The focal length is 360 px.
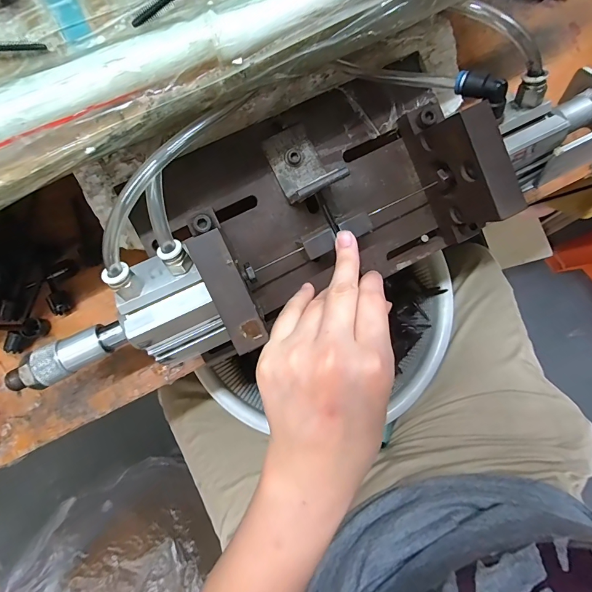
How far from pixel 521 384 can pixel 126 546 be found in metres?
0.569

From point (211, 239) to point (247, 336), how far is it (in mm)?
58

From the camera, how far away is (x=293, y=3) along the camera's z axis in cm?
16.0

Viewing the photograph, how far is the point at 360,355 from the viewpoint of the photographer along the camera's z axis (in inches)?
6.97

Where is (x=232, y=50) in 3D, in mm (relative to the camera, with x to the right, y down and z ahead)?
(-31, -120, 162)

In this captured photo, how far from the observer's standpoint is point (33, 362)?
217mm

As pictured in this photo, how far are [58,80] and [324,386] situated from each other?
18.7 cm

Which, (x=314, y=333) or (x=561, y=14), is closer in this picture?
(x=314, y=333)

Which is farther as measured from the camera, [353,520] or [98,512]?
[98,512]

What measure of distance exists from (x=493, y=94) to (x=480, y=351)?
12.80 inches

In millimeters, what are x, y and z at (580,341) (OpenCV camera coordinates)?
(836, 123, 1099)

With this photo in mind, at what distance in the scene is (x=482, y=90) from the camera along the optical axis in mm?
206

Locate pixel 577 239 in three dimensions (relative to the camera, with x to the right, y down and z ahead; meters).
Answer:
(0.753, -0.158, 0.971)

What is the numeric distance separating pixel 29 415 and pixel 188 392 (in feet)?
0.772

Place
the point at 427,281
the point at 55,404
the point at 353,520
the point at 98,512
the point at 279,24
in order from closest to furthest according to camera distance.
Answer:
the point at 279,24
the point at 55,404
the point at 353,520
the point at 427,281
the point at 98,512

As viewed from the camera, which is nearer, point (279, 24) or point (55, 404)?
point (279, 24)

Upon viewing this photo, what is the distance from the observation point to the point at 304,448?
19.3cm

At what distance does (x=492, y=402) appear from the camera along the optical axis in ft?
1.404

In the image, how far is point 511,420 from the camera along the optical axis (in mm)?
418

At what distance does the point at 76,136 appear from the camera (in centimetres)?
16.3

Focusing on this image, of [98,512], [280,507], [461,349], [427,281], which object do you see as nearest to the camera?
[280,507]

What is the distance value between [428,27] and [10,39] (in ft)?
0.934

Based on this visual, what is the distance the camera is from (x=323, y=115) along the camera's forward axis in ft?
0.839
